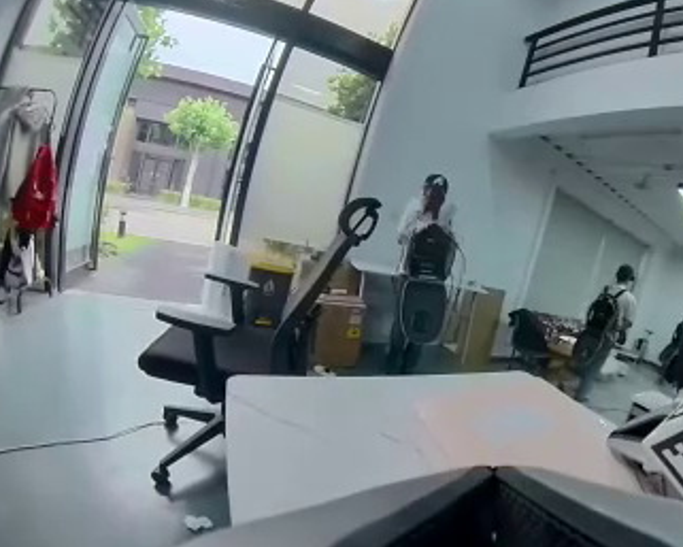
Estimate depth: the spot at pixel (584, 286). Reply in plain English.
It's roughly 356 centimeters from the lens.
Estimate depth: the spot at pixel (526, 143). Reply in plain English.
It's roughly 294 centimeters from the lens.
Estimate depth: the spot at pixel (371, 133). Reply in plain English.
It's roughly 278 centimeters from the lens.
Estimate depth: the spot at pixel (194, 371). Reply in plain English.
It's roughly 104 centimeters from the lens.
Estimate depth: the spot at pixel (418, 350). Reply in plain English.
It's roughly 229 centimeters from the lens.
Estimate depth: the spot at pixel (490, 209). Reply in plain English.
It's roughly 303 centimeters from the lens.
